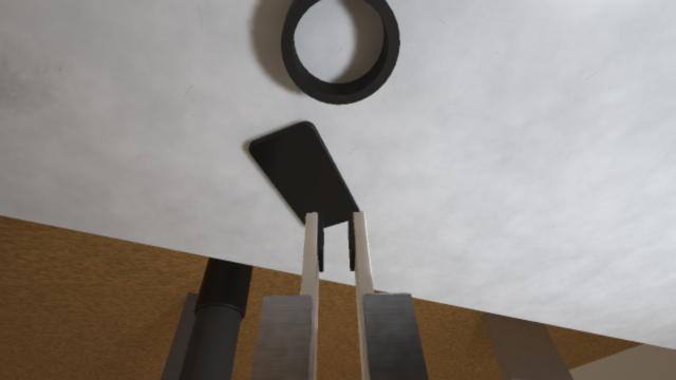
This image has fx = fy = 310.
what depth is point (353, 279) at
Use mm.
About 534 millimeters
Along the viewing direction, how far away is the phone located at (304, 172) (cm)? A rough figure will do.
About 35 centimeters
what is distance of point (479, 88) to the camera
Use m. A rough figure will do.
About 0.30 meters
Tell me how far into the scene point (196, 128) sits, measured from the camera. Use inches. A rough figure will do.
About 12 inches
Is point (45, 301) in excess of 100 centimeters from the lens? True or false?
True
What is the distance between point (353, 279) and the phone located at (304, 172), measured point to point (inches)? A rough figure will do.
About 10 inches
